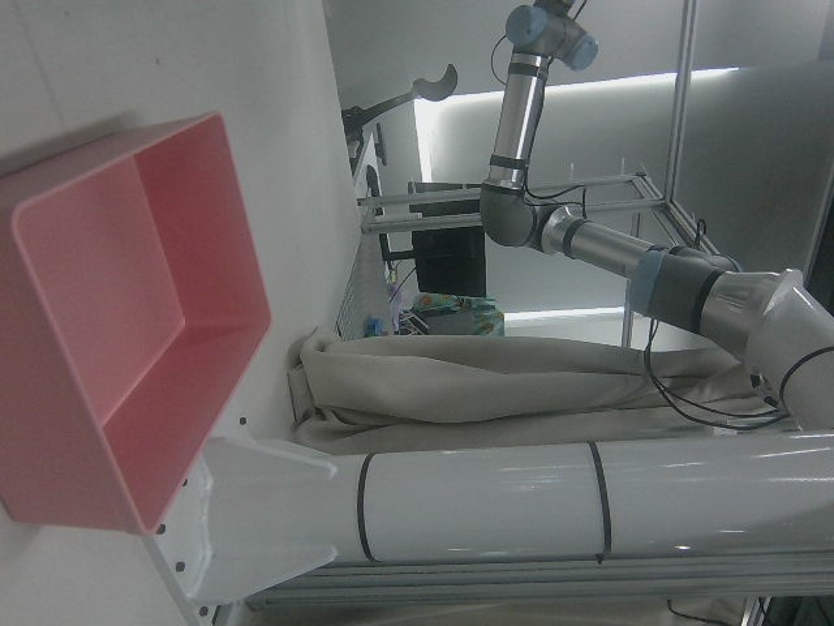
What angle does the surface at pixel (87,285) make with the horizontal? about 1°
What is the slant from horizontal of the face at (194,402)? about 90°
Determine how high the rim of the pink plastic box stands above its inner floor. about 9.9 centimetres
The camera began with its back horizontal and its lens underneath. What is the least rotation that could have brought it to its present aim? about 84°
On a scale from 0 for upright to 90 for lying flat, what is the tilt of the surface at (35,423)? about 2°
